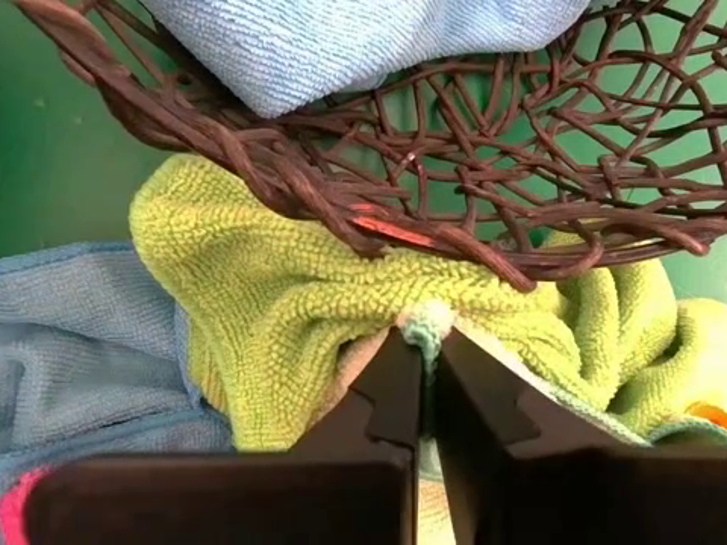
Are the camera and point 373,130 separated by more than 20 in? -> no
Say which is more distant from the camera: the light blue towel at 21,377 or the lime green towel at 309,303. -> light blue towel
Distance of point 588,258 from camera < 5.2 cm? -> no
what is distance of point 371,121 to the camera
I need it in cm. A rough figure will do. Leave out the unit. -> 20
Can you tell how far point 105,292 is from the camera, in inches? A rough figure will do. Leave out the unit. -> 6
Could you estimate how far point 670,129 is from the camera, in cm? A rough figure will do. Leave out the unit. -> 19
